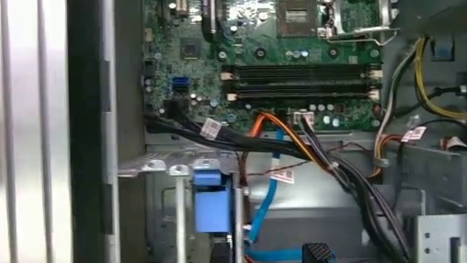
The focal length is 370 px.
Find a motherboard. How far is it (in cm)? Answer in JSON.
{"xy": [264, 20], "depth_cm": 37.8}
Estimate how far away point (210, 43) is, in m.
0.38
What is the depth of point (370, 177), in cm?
34.6
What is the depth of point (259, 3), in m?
0.38
